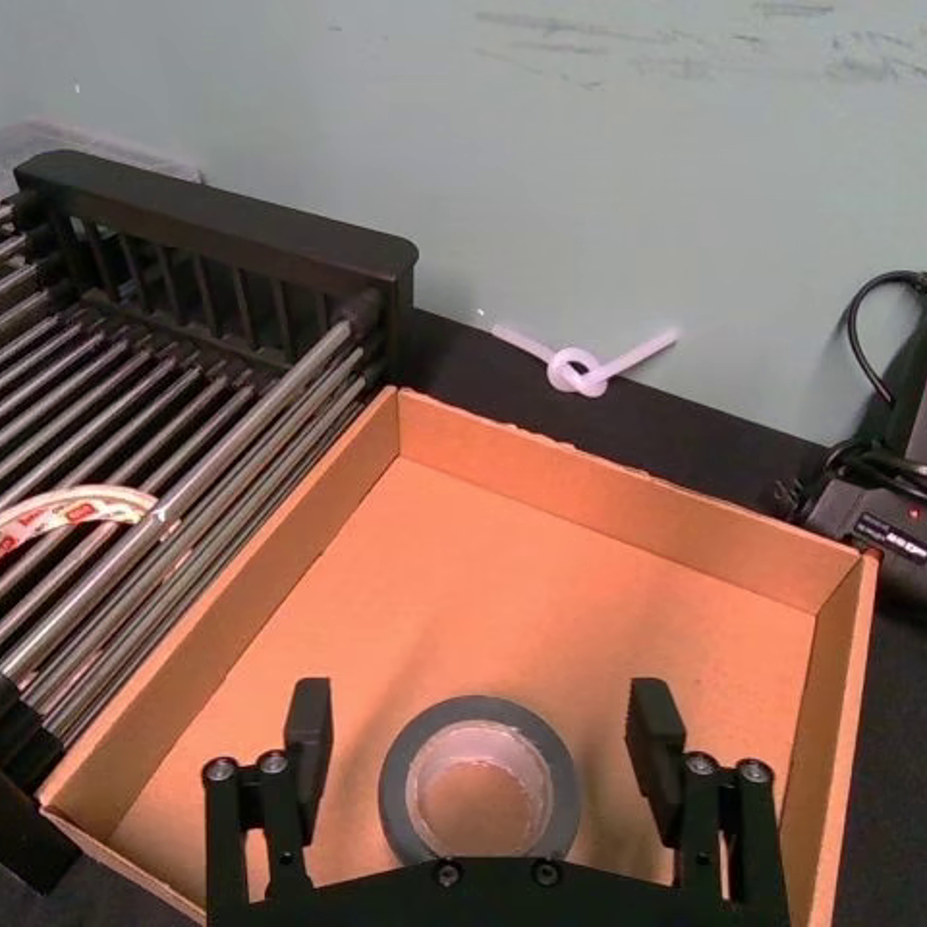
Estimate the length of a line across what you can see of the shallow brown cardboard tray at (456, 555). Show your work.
Real size ≈ 22.0 cm
Edges: (157, 650), (864, 661)
Apparent size = √((864 - 157)² + (661 - 650)²) = 707 px
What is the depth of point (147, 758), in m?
0.240
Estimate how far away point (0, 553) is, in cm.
29.3
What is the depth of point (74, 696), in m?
0.212
